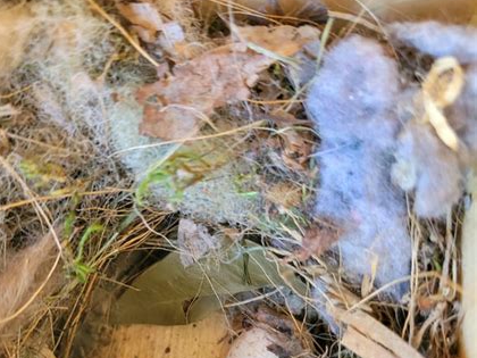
(1) Along the viewing direction, how far away is the spot at pixel column 259, row 1?
1) 0.278 m 2) 0.155 m 3) 0.048 m 4) 0.087 m
Solution: 2
(2) What's the depth of the brown dead leaf seen at column 215, row 80 in this frame?
1) 0.152 m 2) 0.455 m 3) 0.263 m 4) 0.088 m
Solution: 1
(3) What's the depth to the spot at pixel column 436, row 98?
1) 0.139 m 2) 0.249 m
Solution: 1
(4) What distance separates the spot at pixel column 276, row 92 from the camera?
1) 0.154 m 2) 0.097 m
Solution: 1
(5) Give me the depth of the spot at pixel column 458, row 74.
1) 0.393 m 2) 0.233 m 3) 0.138 m
Solution: 3
(6) What's the spatial distance between the brown dead leaf seen at column 215, row 80 and the spot at pixel column 458, row 74?
1) 0.035 m 2) 0.071 m
Solution: 1
